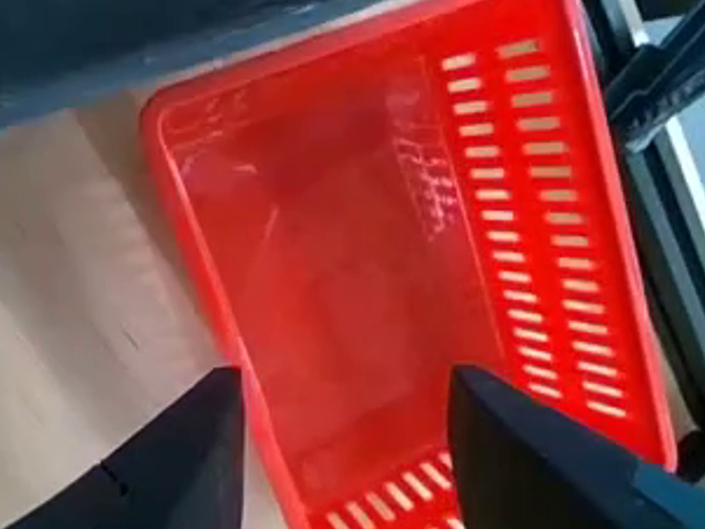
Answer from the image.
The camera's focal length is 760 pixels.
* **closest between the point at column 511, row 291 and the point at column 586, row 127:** the point at column 586, row 127
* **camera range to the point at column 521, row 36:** 0.209 m
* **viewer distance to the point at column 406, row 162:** 0.245 m
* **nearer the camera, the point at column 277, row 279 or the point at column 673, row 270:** the point at column 277, row 279
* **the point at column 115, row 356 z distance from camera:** 0.213 m
